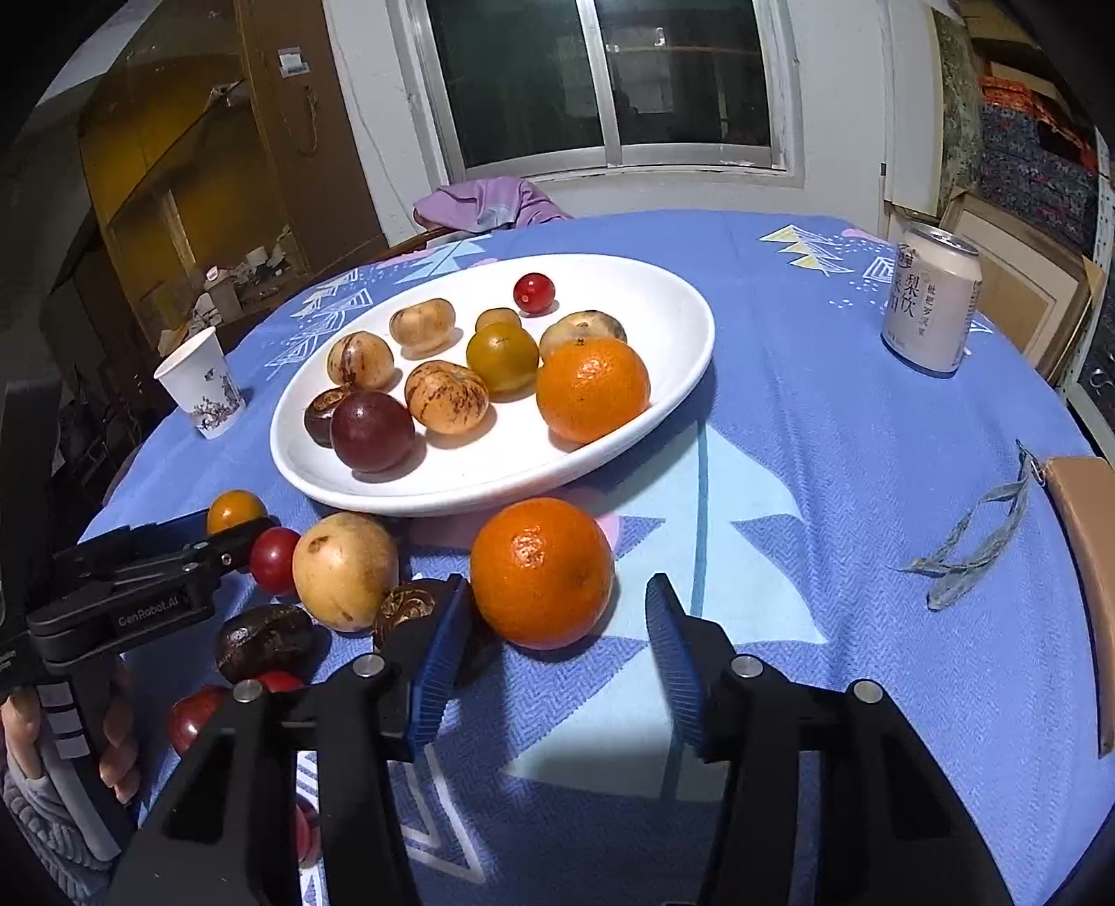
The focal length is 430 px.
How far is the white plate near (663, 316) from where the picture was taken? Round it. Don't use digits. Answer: Twenty-four centimetres.
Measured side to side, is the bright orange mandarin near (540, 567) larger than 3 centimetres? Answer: Yes.
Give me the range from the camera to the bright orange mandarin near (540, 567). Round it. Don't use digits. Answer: Eleven centimetres.
